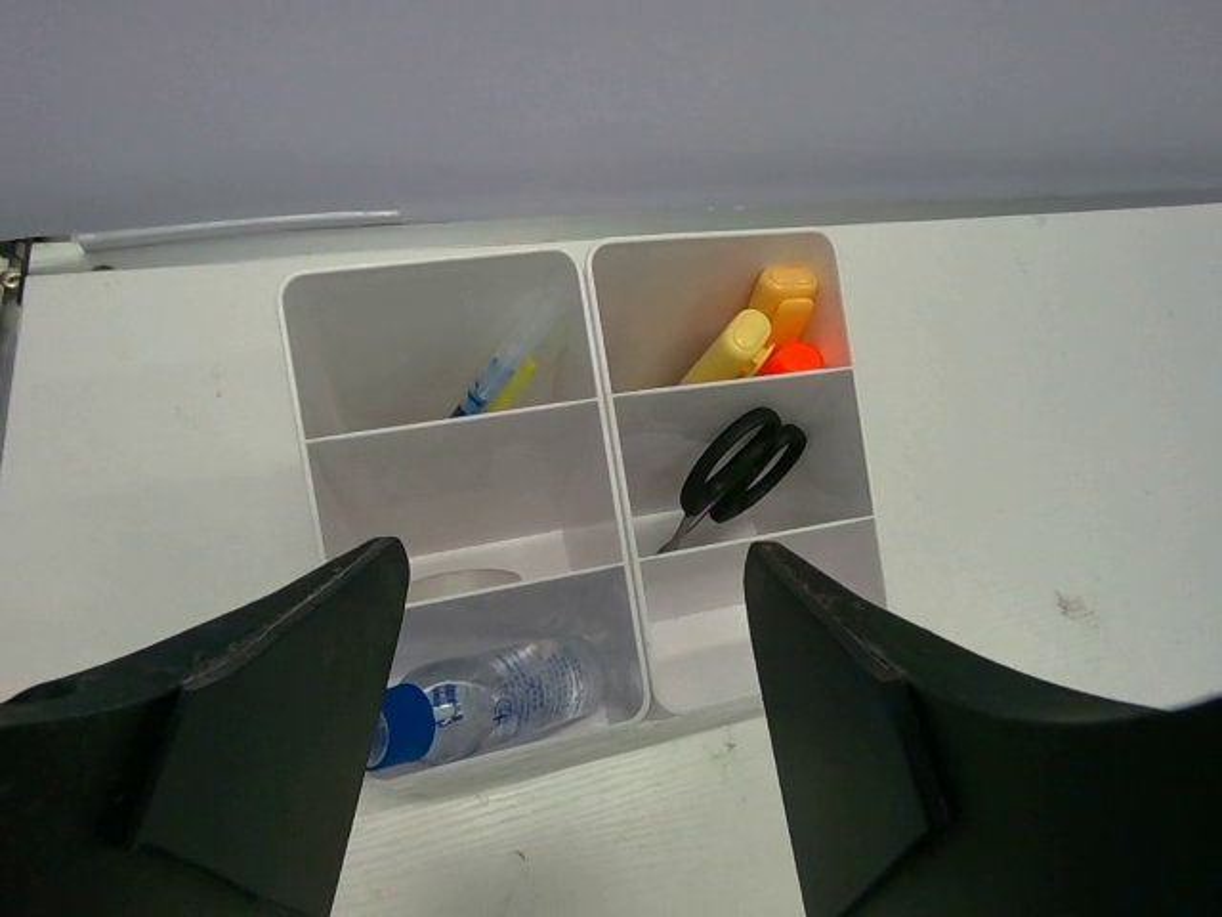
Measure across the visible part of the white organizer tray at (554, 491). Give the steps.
Physical size ≈ 19.1 cm
Edge pixels: (318, 524), (861, 449)
Apparent size = √((861 - 318)² + (524 - 449)²) = 548 px
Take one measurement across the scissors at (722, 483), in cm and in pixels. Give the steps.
Physical size ≈ 5.8 cm
Edge pixels: (677, 529), (782, 424)
Apparent size = √((782 - 677)² + (529 - 424)²) = 148 px
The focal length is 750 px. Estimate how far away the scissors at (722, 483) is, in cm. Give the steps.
Distance from the camera = focal length × physical size / apparent size = 750 × 5.8 / 148 = 29.4 cm
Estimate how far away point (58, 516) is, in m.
0.316
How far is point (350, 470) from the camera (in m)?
0.237
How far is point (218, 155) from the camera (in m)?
0.370
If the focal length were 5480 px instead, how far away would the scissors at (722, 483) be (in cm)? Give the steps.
Distance from the camera = focal length × physical size / apparent size = 5480 × 5.8 / 148 = 214.8 cm
